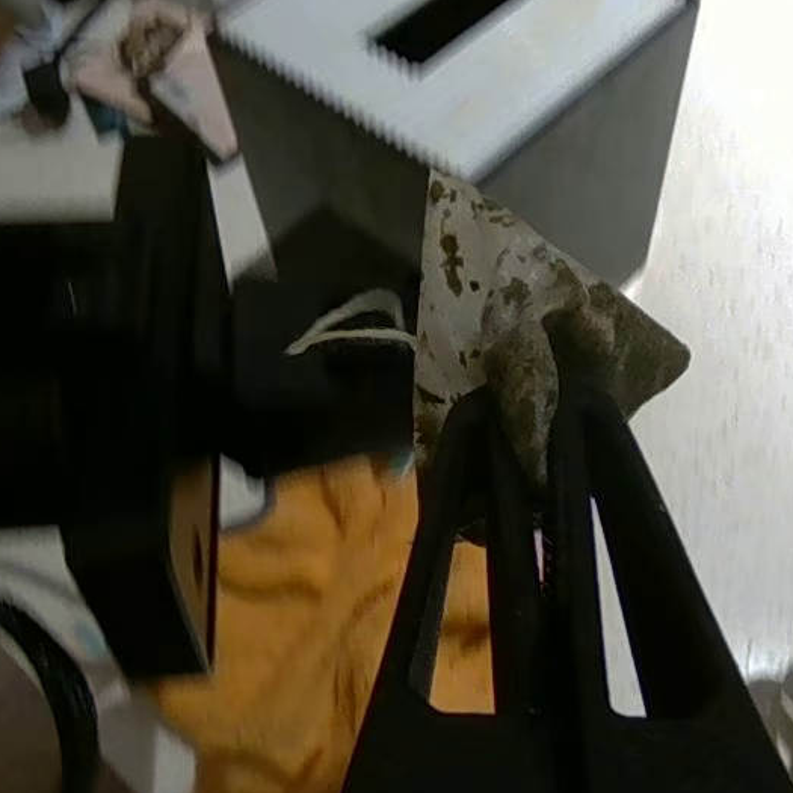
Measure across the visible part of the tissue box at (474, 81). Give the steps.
Physical span ≈ 18.7 cm
Edges: (213, 43), (676, 112)
Apparent span = √((676 − 213)² + (112 − 43)²) = 468 px
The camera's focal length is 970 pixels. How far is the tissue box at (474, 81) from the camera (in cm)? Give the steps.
Depth = focal length × physical span / apparent span = 970 × 18.7 / 468 = 38.8 cm
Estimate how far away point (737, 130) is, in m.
0.543
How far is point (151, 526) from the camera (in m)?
0.154
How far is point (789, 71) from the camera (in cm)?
56.4
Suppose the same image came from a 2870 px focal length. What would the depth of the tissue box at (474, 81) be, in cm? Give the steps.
Depth = focal length × physical span / apparent span = 2870 × 18.7 / 468 = 114.7 cm
